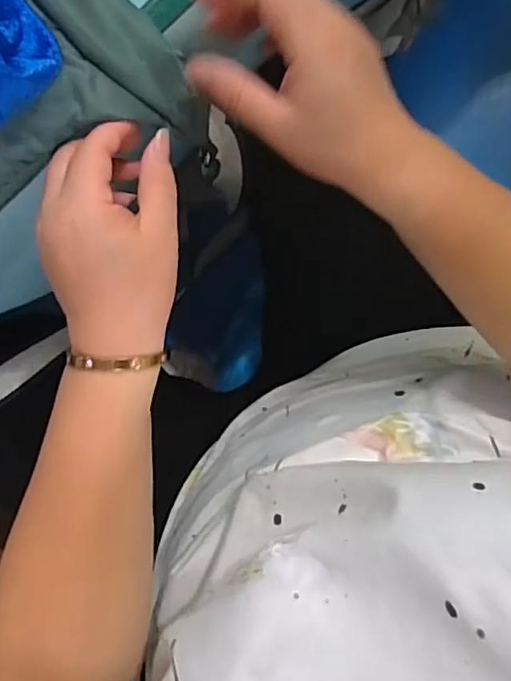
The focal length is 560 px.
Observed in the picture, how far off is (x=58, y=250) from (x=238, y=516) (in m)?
0.194

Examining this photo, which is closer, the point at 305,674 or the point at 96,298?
the point at 305,674

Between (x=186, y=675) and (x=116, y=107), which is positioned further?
(x=116, y=107)

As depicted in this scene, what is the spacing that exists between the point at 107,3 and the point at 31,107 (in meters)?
0.069

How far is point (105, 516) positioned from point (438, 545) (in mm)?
164

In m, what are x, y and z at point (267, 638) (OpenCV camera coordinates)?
(0.004, 0.122, 0.249)

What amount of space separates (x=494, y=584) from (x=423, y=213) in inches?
6.79

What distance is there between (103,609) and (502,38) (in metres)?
1.112

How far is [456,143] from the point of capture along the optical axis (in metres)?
1.070

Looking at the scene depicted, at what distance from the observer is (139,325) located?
287 millimetres

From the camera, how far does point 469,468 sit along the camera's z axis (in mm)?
270

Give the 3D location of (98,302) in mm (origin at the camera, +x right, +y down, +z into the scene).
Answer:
(-79, -20, 274)

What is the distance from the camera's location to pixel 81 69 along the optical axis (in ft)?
0.900

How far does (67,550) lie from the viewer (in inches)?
11.44

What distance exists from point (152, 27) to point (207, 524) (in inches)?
12.24

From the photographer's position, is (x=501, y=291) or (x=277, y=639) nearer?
(x=277, y=639)

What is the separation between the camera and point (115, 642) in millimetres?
306

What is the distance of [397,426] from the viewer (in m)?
0.353

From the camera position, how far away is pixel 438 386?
0.396 metres

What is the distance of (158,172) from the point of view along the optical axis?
288mm

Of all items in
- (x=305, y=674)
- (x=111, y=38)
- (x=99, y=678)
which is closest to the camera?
(x=305, y=674)

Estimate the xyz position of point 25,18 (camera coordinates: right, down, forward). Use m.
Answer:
(-0.117, -0.163, 0.258)

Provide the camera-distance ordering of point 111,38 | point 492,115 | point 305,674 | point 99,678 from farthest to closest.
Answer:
point 492,115
point 99,678
point 111,38
point 305,674
